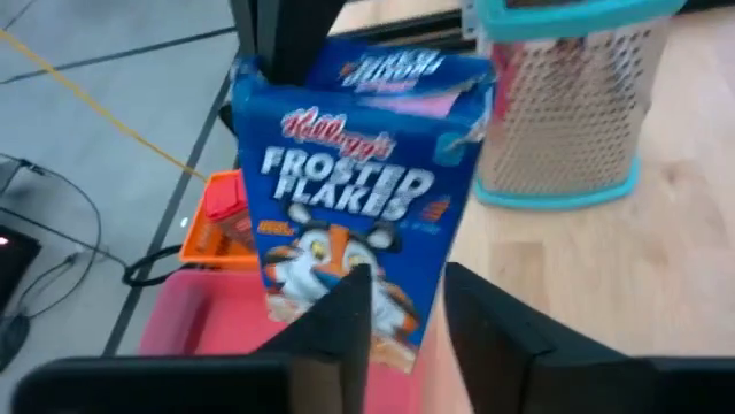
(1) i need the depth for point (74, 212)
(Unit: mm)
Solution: It's roughly 1954 millimeters from the lens.
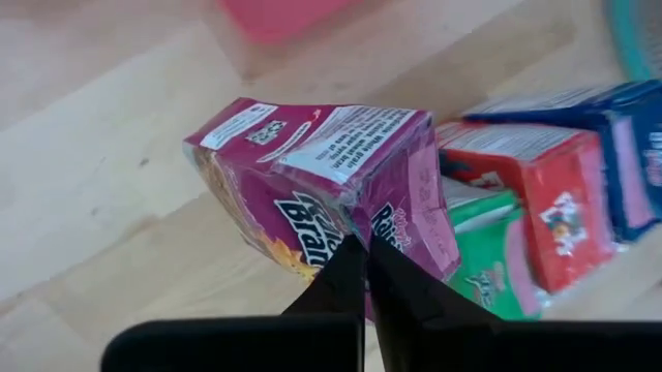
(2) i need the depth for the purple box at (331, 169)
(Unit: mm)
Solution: It's roughly 99 millimeters from the lens.
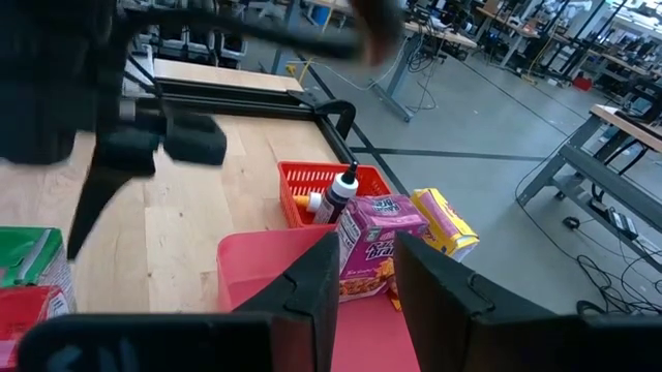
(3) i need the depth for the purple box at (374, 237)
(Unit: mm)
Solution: It's roughly 302 millimeters from the lens.
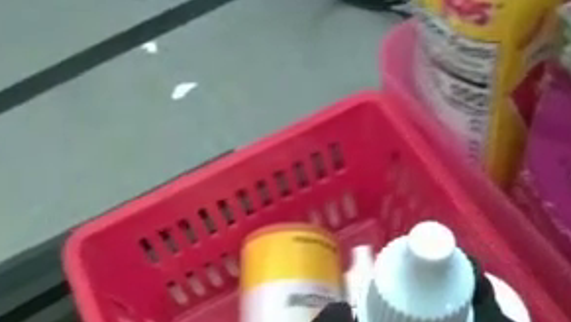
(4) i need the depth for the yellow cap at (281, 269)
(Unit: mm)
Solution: It's roughly 199 millimeters from the lens.
